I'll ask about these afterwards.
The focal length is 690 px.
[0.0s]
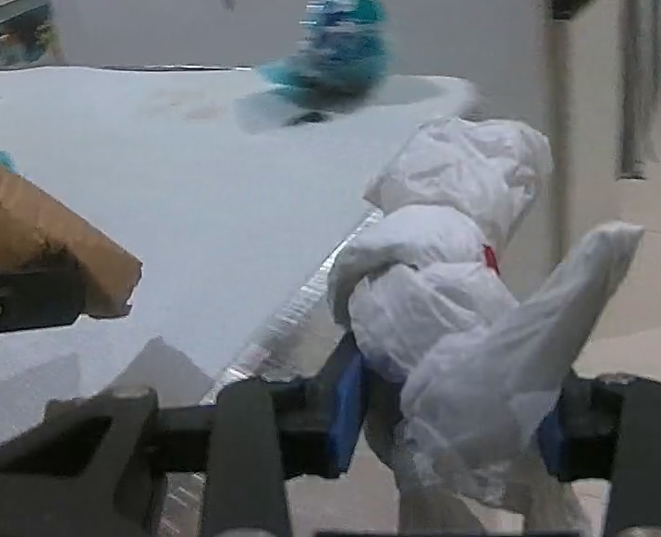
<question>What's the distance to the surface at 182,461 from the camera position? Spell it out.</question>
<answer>ten centimetres</answer>
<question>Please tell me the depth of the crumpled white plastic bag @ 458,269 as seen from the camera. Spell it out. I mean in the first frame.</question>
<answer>fourteen centimetres</answer>
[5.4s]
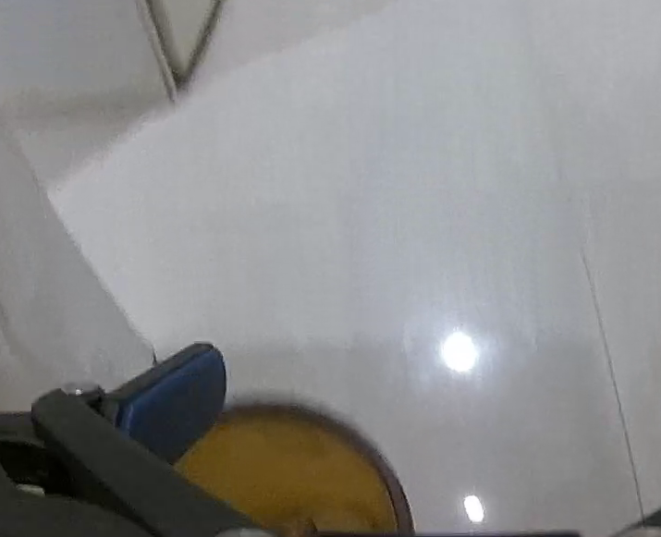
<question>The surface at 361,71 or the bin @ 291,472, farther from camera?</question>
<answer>the surface at 361,71</answer>
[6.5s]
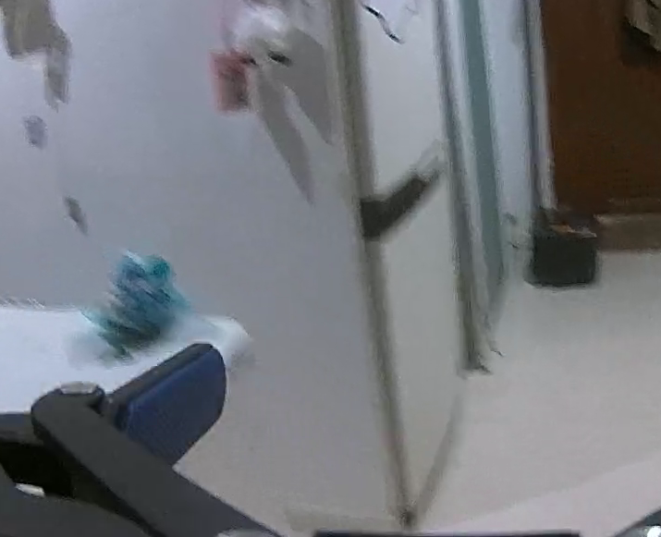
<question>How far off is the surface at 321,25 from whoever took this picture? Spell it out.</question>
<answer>one hundred four centimetres</answer>
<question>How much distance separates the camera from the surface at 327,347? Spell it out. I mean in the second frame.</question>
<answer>ninety-three centimetres</answer>
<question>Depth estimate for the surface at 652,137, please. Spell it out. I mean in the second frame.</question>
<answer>one hundred four centimetres</answer>
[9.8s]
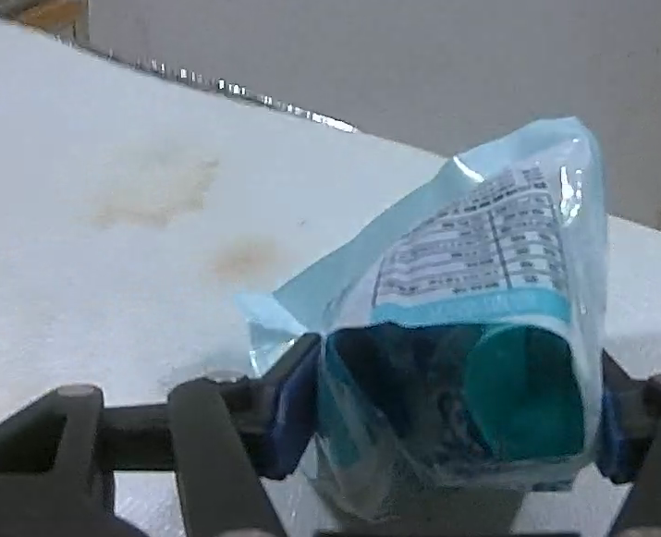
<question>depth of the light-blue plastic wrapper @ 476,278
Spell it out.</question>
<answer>eleven centimetres</answer>
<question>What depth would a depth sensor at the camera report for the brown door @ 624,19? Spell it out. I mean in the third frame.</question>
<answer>two hundred sixty-nine centimetres</answer>
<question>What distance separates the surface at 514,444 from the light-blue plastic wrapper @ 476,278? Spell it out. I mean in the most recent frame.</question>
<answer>three centimetres</answer>
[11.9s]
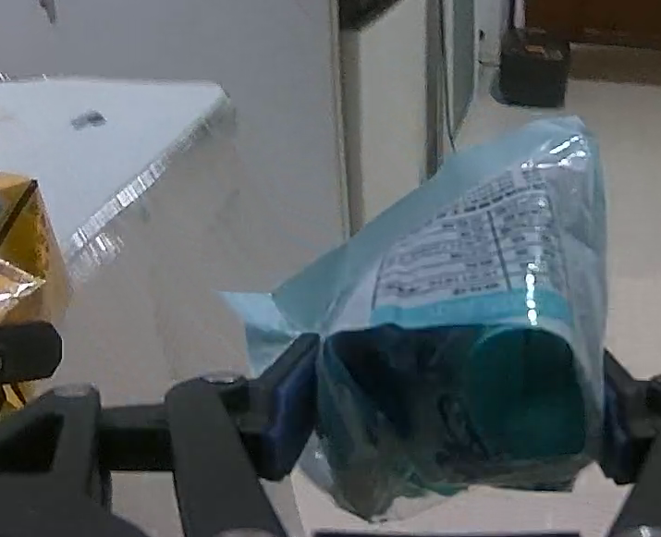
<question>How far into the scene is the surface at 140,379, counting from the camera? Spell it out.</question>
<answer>forty-six centimetres</answer>
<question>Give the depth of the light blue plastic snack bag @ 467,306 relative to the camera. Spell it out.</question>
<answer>eleven centimetres</answer>
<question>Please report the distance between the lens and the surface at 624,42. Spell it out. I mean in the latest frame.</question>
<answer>two hundred eighty-two centimetres</answer>
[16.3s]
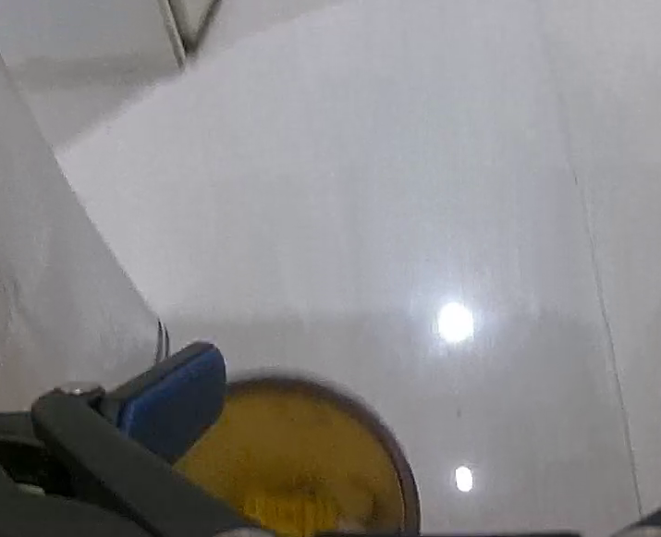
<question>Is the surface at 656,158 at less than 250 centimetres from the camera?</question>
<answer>yes</answer>
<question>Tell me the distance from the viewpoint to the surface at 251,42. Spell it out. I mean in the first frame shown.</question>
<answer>one hundred twenty-three centimetres</answer>
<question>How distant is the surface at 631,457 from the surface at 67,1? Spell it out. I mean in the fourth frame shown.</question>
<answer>one hundred thirty-four centimetres</answer>
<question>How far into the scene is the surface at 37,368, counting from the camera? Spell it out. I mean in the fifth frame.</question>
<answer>twenty-one centimetres</answer>
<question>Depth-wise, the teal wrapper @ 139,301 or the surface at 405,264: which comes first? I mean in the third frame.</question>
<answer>the teal wrapper @ 139,301</answer>
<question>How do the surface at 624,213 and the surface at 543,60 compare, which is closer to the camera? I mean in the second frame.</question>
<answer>the surface at 624,213</answer>
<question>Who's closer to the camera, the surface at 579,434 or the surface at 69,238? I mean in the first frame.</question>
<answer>the surface at 579,434</answer>
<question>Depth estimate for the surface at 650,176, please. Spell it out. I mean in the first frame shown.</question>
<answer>one hundred seventy-five centimetres</answer>
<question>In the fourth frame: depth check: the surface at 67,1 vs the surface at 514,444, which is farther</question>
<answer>the surface at 67,1</answer>
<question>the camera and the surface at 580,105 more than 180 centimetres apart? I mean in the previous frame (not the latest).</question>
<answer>yes</answer>
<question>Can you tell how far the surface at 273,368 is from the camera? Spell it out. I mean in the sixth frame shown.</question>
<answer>ninety-one centimetres</answer>
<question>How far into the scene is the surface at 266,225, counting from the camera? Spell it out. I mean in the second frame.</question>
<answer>one hundred seven centimetres</answer>
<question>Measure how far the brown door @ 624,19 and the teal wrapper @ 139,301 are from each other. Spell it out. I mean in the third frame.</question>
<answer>two hundred seventy-eight centimetres</answer>
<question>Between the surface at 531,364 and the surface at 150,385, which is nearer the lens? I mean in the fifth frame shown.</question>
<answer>the surface at 531,364</answer>
